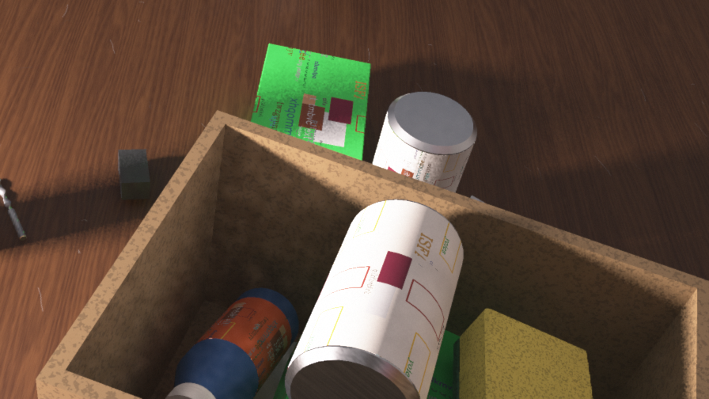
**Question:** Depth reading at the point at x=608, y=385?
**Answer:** 572 mm or so.

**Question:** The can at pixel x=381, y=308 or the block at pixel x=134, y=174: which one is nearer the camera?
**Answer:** Looks like the can.

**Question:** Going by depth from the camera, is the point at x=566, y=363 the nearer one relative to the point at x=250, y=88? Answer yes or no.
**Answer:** yes

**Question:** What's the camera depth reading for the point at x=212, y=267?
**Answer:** The point at x=212, y=267 sits about 609 mm away.

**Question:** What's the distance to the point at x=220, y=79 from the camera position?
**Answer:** Maybe 812 mm.

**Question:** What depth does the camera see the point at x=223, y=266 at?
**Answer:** Somewhere near 604 mm.

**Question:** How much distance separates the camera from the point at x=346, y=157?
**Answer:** Close to 517 mm.

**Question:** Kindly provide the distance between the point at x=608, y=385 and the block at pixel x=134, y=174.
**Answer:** The distance is about 376 mm.

